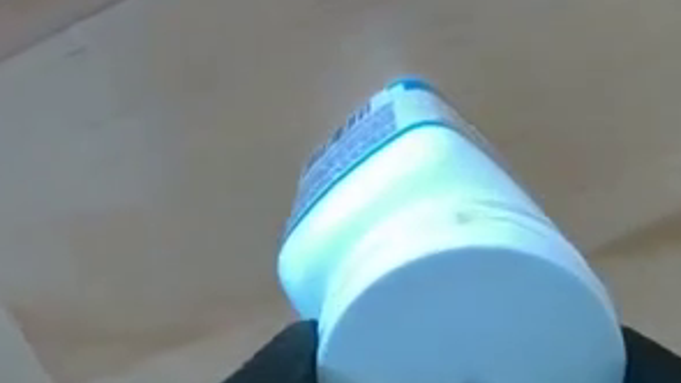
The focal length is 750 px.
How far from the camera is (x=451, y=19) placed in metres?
0.166

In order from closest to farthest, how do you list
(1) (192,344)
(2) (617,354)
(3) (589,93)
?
(2) (617,354), (3) (589,93), (1) (192,344)

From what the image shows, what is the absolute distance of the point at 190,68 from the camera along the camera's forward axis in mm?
171

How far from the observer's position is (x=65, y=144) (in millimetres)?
178

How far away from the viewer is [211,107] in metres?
0.174

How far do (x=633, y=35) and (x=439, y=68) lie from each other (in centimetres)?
4.4

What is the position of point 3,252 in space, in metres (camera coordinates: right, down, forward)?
(-0.081, 0.015, 0.186)

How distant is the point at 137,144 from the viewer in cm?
17.7

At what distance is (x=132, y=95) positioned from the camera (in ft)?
0.570

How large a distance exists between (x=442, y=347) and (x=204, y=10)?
10.7cm

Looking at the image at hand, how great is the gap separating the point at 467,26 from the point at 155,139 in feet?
0.247

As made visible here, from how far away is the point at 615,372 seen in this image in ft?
0.288

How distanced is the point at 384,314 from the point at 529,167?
0.099 meters

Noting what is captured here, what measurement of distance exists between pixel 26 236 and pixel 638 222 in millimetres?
148

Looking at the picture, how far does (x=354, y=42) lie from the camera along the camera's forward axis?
0.168 m

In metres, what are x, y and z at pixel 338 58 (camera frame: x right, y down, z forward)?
(0.000, -0.029, 0.170)

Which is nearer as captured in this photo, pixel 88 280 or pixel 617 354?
pixel 617 354

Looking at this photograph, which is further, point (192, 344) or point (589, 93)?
point (192, 344)

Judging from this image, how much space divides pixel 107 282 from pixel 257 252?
3.8 centimetres

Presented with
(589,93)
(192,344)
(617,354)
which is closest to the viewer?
(617,354)

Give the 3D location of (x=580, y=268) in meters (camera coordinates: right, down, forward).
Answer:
(0.029, 0.009, 0.087)

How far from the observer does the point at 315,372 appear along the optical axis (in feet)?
0.291
